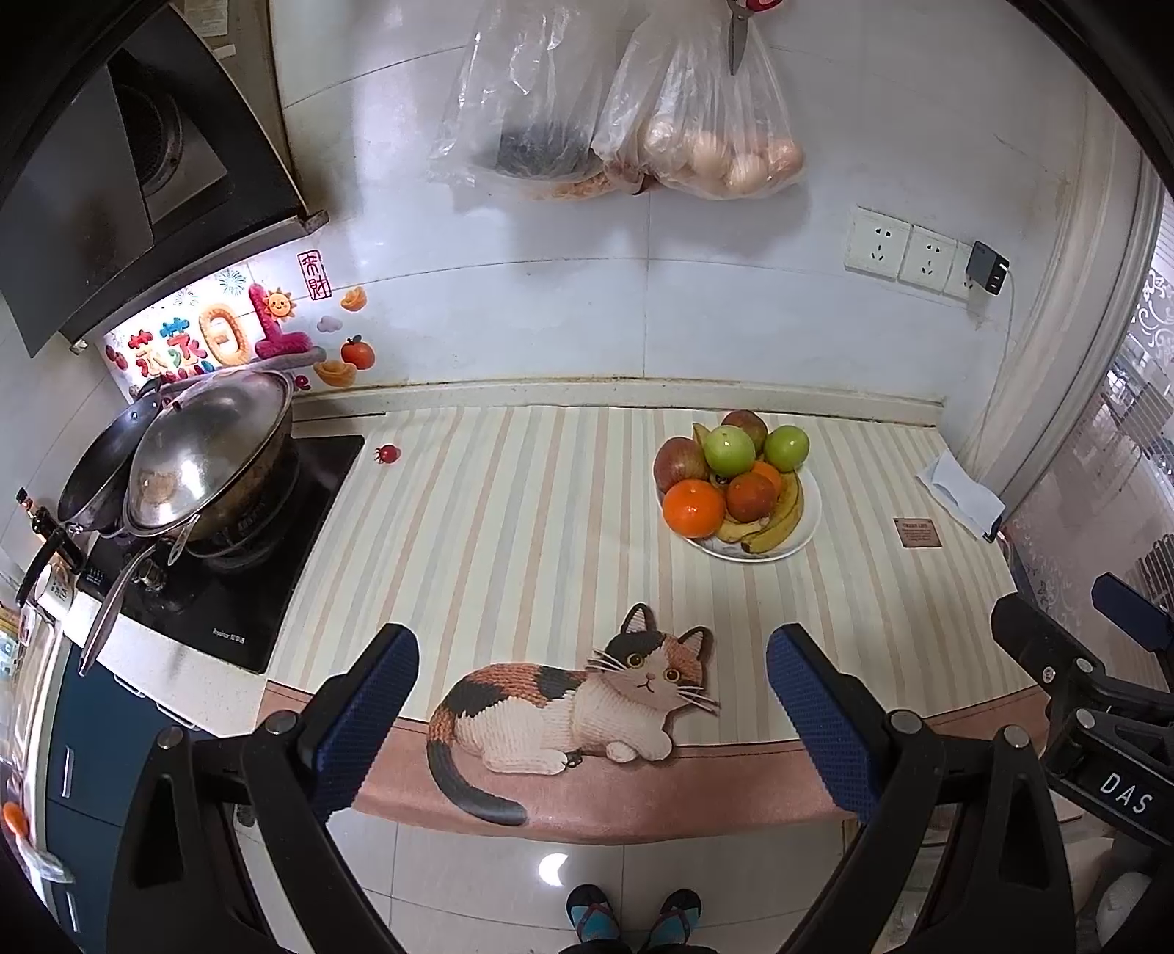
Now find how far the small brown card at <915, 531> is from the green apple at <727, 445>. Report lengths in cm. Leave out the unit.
31.6
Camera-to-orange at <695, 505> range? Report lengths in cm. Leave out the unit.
44.4
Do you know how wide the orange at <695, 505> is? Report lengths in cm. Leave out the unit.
6.6
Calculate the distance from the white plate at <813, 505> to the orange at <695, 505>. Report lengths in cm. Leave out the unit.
17.4
